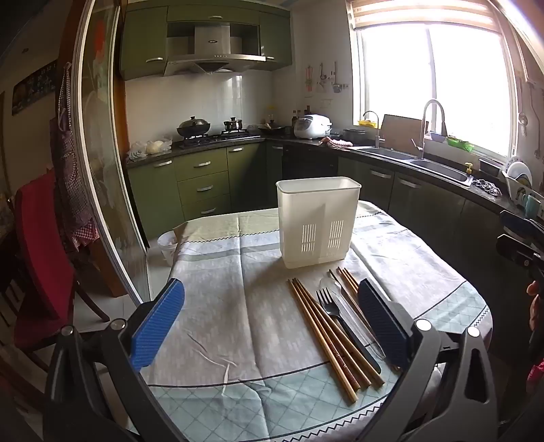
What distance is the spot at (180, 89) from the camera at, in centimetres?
169.9cm
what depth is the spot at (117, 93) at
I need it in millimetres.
1162mm
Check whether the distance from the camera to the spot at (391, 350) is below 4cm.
no
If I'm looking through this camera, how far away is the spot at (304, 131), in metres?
1.596m
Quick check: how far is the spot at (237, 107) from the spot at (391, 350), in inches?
98.3in
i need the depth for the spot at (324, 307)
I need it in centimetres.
30.3cm
